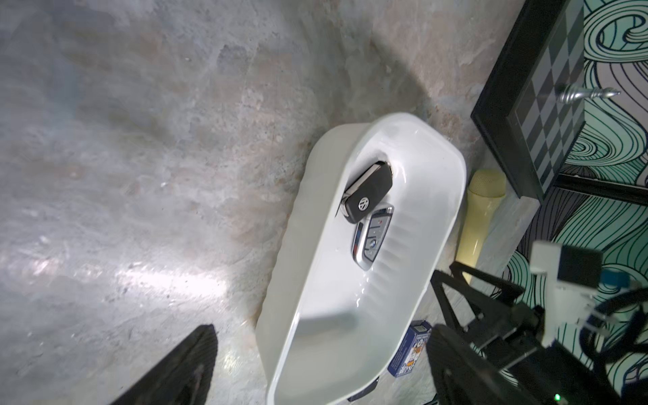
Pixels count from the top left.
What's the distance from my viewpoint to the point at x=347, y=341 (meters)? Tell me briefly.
Maybe 0.274 m.
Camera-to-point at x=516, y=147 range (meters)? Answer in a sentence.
The point at x=516, y=147 sits about 0.330 m away.
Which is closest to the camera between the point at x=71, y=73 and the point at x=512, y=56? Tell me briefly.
Should be the point at x=71, y=73.
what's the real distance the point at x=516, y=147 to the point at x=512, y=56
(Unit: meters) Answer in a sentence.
My estimate is 0.116 m.
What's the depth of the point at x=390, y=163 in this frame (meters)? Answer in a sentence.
That's 0.238 m.
